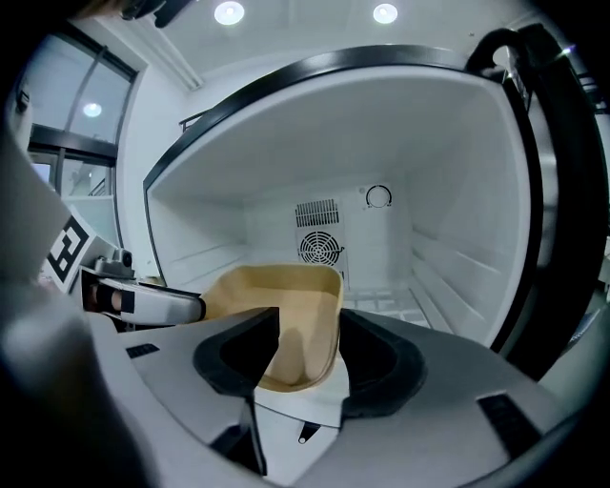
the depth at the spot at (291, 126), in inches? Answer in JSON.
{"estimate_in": 3.6}
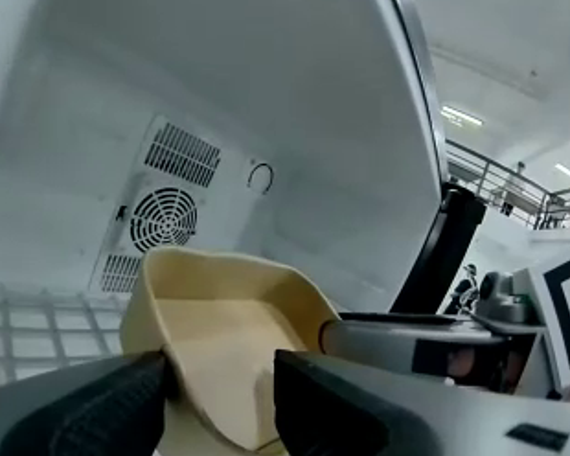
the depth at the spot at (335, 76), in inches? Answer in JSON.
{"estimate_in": 5.6}
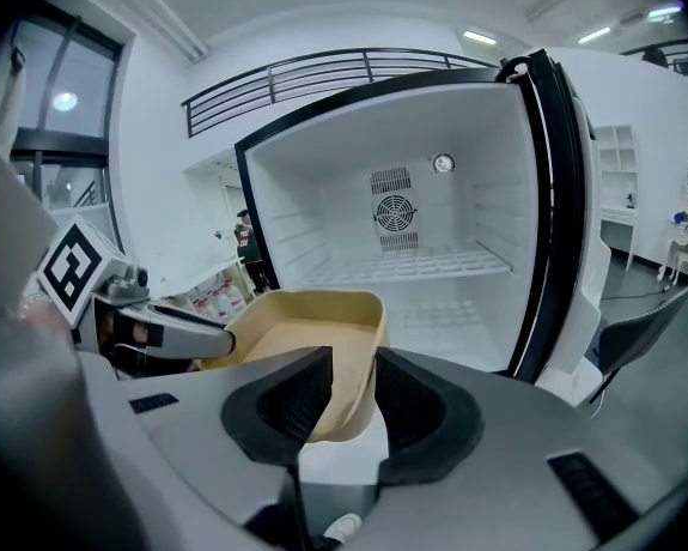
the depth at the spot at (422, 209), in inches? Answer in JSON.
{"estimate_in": 14.3}
